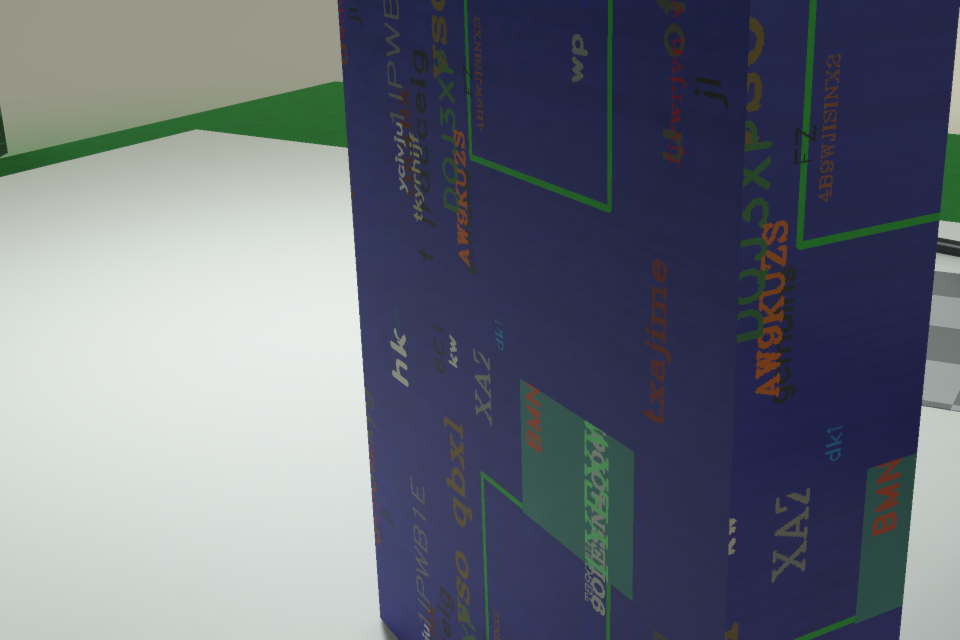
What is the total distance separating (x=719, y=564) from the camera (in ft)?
0.853

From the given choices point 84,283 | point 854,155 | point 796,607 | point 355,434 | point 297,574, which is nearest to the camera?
point 854,155

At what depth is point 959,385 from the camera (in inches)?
25.22

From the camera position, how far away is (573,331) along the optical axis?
0.295m

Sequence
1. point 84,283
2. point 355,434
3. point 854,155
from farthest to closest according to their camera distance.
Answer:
point 84,283, point 355,434, point 854,155

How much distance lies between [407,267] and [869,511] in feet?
0.518

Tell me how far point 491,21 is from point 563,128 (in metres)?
0.038

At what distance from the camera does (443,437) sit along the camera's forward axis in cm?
37.5

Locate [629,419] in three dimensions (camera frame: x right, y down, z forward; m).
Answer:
(0.033, 0.022, 0.280)

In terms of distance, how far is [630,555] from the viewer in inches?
11.46

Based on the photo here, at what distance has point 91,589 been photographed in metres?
0.485

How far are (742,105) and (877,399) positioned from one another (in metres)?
0.077

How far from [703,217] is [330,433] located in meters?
0.395

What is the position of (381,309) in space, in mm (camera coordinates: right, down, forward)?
(-31, -3, 400)

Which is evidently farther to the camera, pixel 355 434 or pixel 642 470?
pixel 355 434

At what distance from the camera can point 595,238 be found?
278 mm

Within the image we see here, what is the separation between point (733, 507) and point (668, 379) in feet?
0.098

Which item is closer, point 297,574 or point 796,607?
point 796,607

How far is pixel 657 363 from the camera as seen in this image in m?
0.266

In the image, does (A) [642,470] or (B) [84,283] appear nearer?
(A) [642,470]

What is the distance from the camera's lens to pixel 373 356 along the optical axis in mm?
414

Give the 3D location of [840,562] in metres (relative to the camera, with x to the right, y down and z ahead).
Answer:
(0.079, 0.053, 0.274)
